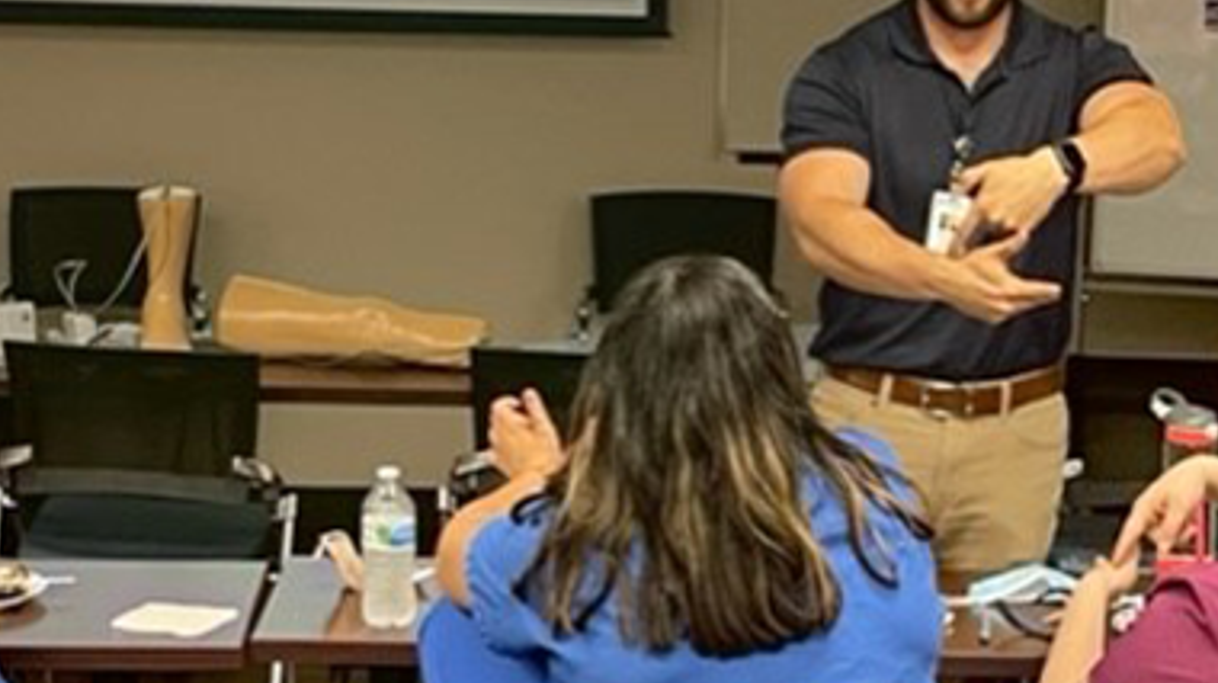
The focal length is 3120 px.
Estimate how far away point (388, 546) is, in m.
3.982
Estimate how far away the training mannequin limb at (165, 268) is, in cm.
643.0
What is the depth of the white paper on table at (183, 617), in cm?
395.9
